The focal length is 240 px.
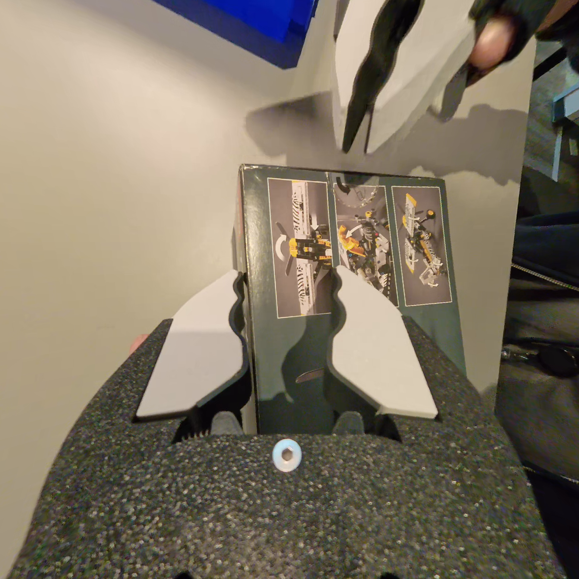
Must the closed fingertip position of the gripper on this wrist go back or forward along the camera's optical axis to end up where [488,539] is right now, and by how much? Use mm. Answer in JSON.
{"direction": "back", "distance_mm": 105}

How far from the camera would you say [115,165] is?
0.653 ft

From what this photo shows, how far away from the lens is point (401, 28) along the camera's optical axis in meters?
0.13

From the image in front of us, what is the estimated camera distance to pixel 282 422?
128 mm

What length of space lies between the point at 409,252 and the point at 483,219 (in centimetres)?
22.4

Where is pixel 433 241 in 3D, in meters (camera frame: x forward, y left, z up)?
(0.165, -0.098, 0.033)

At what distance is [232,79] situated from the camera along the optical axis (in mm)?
231

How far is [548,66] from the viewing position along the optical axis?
53.1cm

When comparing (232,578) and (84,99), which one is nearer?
(232,578)

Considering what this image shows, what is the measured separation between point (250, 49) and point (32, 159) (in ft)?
0.71

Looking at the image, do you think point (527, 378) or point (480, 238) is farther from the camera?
point (480, 238)

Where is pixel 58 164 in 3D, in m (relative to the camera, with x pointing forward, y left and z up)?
(0.189, 0.179, 0.097)

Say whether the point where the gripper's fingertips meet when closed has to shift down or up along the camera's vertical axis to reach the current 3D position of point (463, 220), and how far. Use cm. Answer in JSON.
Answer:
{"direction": "up", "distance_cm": 7.3}

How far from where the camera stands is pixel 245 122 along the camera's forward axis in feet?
0.76

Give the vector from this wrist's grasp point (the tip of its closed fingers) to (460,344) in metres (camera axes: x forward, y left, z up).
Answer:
(0.018, -0.115, -0.046)

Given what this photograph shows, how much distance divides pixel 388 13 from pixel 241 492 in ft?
0.64

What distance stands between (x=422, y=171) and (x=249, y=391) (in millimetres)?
314

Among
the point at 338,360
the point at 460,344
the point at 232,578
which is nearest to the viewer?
the point at 232,578

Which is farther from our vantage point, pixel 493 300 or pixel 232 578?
pixel 493 300

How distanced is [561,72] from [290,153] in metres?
2.79

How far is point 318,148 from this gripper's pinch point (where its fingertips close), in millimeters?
175

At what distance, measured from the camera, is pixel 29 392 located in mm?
172

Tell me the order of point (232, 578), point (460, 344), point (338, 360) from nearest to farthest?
point (232, 578) → point (338, 360) → point (460, 344)

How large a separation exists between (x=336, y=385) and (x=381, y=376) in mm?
13

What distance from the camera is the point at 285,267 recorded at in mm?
137

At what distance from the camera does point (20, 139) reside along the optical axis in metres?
0.18

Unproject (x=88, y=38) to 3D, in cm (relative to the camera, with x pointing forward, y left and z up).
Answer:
(20.1, 16.6, 20.7)
